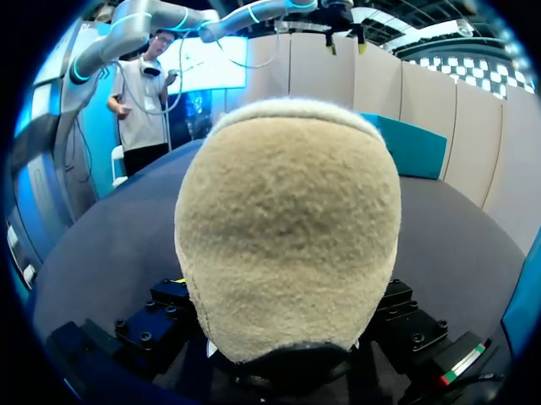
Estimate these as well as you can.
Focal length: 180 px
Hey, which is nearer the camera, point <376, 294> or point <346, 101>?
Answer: point <376, 294>
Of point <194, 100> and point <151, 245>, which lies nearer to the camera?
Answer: point <151, 245>
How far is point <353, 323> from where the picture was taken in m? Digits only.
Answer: 0.05
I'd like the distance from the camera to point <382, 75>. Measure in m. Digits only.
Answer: 1.35
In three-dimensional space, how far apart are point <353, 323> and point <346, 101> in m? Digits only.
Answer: 1.94
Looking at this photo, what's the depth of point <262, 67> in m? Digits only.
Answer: 1.47
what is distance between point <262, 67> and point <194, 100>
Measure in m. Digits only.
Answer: 0.89
